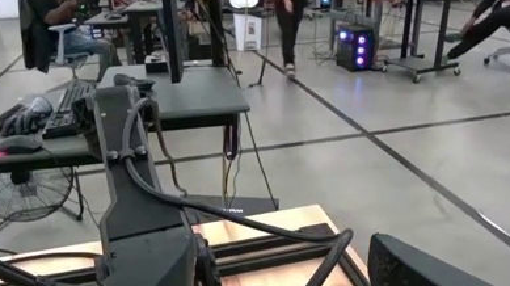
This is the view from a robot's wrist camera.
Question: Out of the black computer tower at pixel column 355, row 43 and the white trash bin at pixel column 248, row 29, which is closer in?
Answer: The closer one is the black computer tower.

